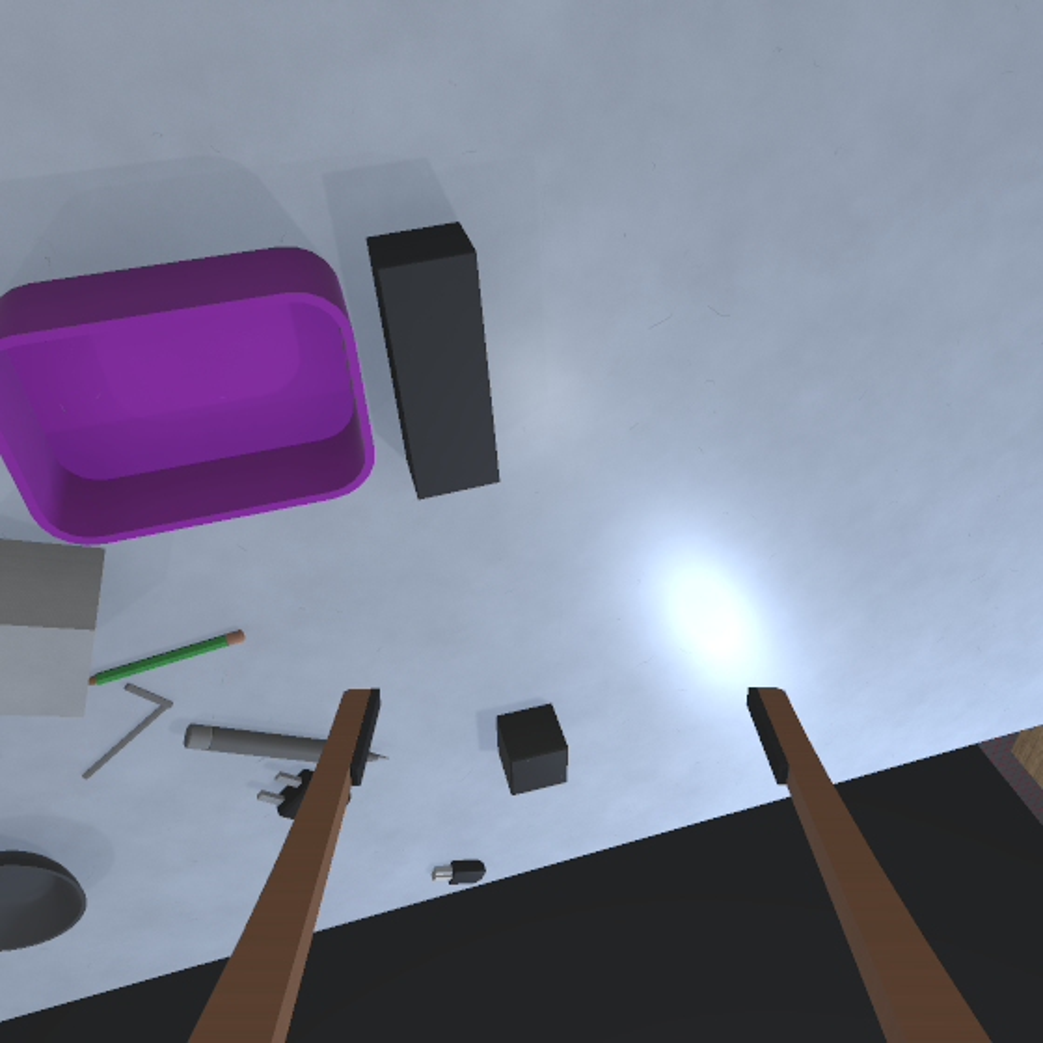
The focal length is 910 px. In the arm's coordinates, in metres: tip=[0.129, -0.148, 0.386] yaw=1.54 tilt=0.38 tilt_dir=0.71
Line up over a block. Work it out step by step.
Block: pixel (436, 356)
Where the gripper would land: (359, 177)
Offset right in the image ≈ 0.022 m
Offset up in the image ≈ -0.074 m
Image right, in the arm's axes = (cos(yaw), sin(yaw)) = (cos(1.54), sin(1.54)) = (0.031, 1.000)
Image up, in the arm's axes = (-sin(yaw), cos(yaw)) = (-1.000, 0.031)
Move = offset right · image right + offset up · image up = 0.022 · (0.031, 1.000) + (-0.074) · (-1.000, 0.031) = (0.075, 0.020) m
Goal = tip + move = (0.129, -0.148) + (0.075, 0.020) = (0.204, -0.128) m
Distance to move = √(0.075² + 0.020²) = 0.078 m
Lined up to begin with (within 0.02 m)? 0.078 ≥ 0.02, so no
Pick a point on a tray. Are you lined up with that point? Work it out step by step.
Tray: pixel (181, 393)
Where the gripper would land: (359, 177)
Offset right in the image ≈ -0.099 m
Offset up in the image ≈ -0.095 m
Image right, in the arm's axes = (cos(yaw), sin(yaw)) = (cos(1.54), sin(1.54)) = (0.031, 1.000)
Image up, in the arm's axes = (-sin(yaw), cos(yaw)) = (-1.000, 0.031)
Move = offset right · image right + offset up · image up = -0.099 · (0.031, 1.000) + (-0.095) · (-1.000, 0.031) = (0.092, -0.102) m
Goal = tip + move = (0.129, -0.148) + (0.092, -0.102) = (0.221, -0.250) m
Distance to move = √(0.092² + (-0.102)²) = 0.137 m
Lined up (within 0.02 m)? 0.137 ≥ 0.02, so no
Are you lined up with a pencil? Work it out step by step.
Pencil: pixel (166, 658)
Where the gripper would land: (359, 177)
Offset right in the image ≈ -0.148 m
Offset up in the image ≈ -0.268 m
Image right, in the arm's axes = (cos(yaw), sin(yaw)) = (cos(1.54), sin(1.54)) = (0.031, 1.000)
Image up, in the arm's axes = (-sin(yaw), cos(yaw)) = (-1.000, 0.031)
Move = offset right · image right + offset up · image up = -0.148 · (0.031, 1.000) + (-0.268) · (-1.000, 0.031) = (0.263, -0.156) m
Goal = tip + move = (0.129, -0.148) + (0.263, -0.156) = (0.392, -0.304) m
Distance to move = √(0.263² + (-0.156)²) = 0.306 m
Lined up (within 0.02 m)? 0.306 ≥ 0.02, so no
